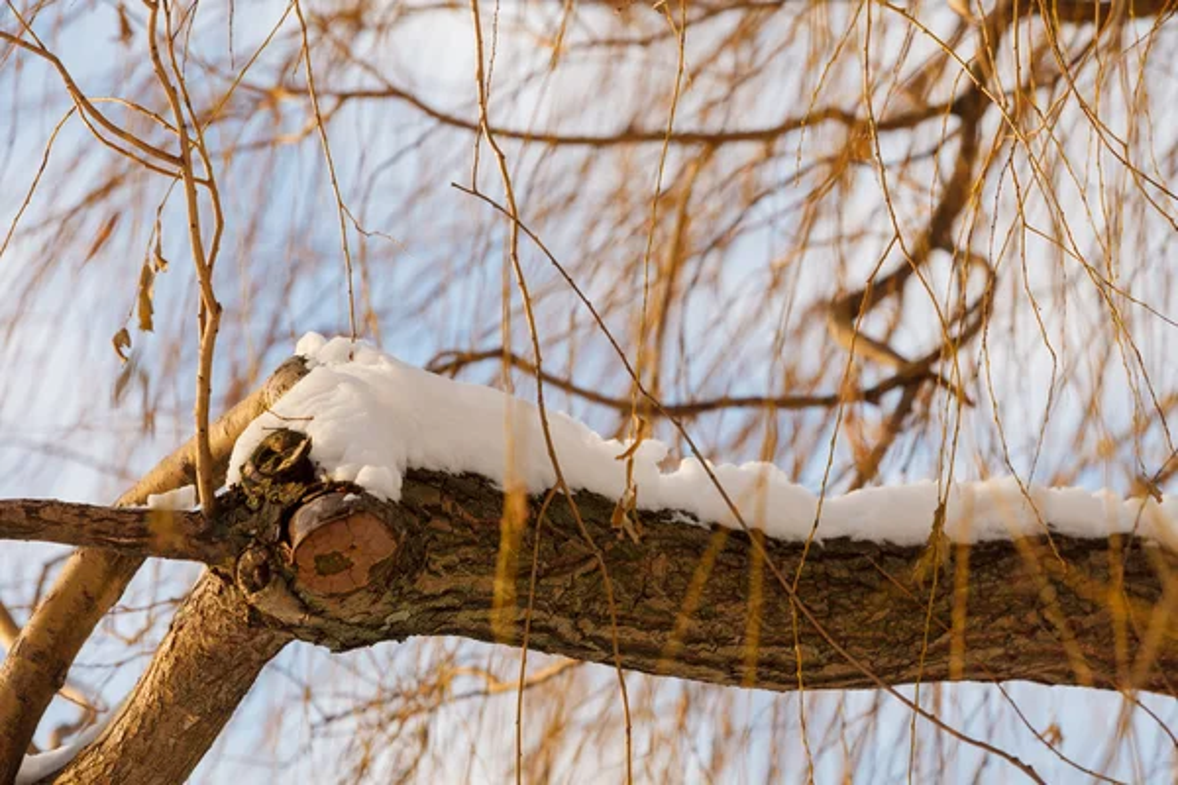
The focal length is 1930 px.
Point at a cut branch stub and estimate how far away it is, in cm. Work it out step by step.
Pixel: (338, 544)
Opposite edges: (297, 577), (375, 515)
Span in the image = sqrt((375 - 297)^2 + (577 - 515)^2) = 100 px
True span ≈ 10.0 cm
Distance = focal length * true span / span in the image = 1930 * 10.0 / 100 = 193.0 cm
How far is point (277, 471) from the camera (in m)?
1.975
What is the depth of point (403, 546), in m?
1.961
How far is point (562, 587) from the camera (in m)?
2.107
